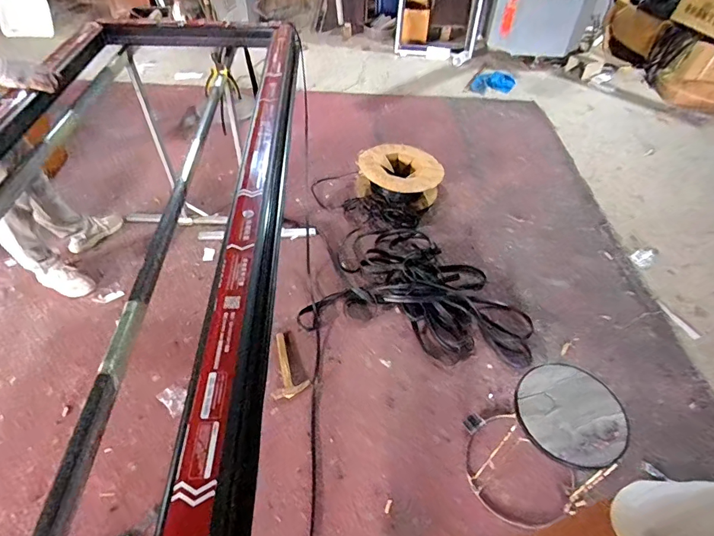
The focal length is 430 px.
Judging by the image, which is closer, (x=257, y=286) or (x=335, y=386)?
(x=257, y=286)

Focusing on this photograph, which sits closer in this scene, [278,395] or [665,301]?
[278,395]

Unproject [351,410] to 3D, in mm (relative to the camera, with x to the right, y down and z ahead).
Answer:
(-18, 518, 1558)

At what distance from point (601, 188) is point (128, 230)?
8.576ft

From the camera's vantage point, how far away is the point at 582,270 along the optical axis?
79.50 inches

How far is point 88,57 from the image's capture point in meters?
1.56

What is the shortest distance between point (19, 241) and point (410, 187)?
1.79 m

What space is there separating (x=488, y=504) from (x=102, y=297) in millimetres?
1739

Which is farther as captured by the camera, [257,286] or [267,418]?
[267,418]

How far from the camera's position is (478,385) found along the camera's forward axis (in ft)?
5.44

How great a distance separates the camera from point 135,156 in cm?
245.3

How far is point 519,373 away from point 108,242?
195.4 cm

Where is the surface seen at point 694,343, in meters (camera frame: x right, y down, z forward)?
(1.421, 0.318, 1.804)

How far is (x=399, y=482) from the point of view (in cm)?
142.0

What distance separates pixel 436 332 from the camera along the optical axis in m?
1.79

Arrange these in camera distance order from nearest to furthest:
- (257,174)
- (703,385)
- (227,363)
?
(227,363), (257,174), (703,385)

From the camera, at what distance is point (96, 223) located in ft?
6.70

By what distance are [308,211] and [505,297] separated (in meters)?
1.07

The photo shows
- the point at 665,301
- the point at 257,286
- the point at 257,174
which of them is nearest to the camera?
the point at 257,286

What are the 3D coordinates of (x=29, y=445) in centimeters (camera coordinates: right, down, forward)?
(-110.0, 59.7, 144.2)

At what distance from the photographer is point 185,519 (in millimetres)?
501

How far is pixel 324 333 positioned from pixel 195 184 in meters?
1.17

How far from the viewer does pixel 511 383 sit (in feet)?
5.44
